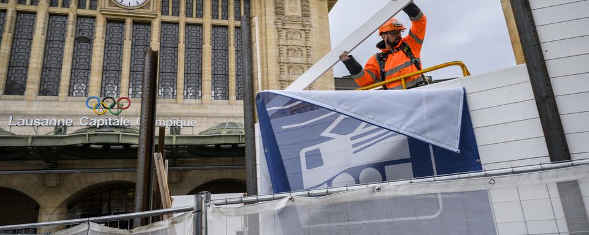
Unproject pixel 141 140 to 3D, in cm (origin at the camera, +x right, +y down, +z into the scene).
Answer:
(-343, 52, 859)

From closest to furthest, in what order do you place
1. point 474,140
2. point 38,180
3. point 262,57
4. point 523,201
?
point 523,201
point 474,140
point 38,180
point 262,57

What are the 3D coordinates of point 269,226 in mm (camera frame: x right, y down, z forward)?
(-242, 1059, 3730)

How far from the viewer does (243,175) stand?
2216 centimetres

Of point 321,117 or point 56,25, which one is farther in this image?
point 56,25

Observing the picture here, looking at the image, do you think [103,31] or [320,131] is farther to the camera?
[103,31]

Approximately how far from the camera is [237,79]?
77.4 feet

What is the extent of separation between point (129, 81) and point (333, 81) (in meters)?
12.2

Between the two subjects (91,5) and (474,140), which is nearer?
(474,140)

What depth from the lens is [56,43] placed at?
22.0 m

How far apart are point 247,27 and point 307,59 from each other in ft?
51.9

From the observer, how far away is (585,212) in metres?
2.95

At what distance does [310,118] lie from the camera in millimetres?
6777

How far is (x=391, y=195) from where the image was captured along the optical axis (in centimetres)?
343

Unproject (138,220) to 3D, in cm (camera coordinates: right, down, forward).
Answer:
(-313, 207, 773)

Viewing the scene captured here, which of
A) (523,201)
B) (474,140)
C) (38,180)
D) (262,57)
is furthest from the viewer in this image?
(262,57)

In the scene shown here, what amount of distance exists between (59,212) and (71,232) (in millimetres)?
18368

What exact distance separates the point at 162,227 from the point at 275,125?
3186 millimetres

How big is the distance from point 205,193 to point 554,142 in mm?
4604

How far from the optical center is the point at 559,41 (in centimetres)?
547

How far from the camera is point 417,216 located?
330 cm

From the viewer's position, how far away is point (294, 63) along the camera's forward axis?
78.3 feet

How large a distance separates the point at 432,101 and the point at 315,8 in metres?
20.8
